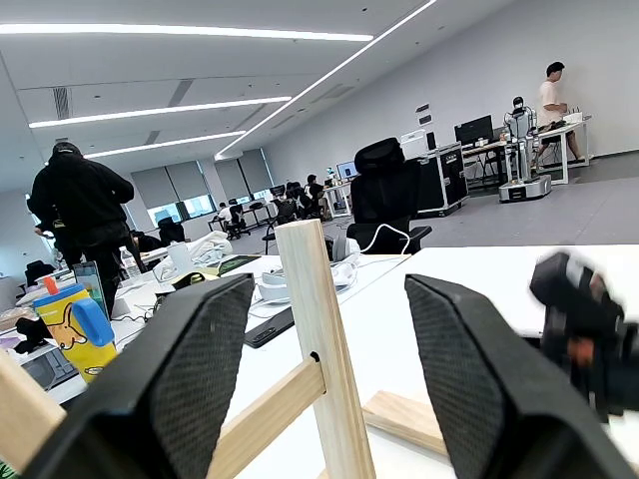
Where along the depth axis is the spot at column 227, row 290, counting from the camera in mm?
79
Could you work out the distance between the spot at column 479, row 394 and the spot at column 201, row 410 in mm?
59
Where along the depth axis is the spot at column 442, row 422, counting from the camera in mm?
78
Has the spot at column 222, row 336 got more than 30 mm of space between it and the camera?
Yes
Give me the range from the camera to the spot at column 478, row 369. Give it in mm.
61
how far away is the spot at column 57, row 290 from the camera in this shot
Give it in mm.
575
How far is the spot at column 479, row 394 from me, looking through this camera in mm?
60
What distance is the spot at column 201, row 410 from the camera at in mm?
67
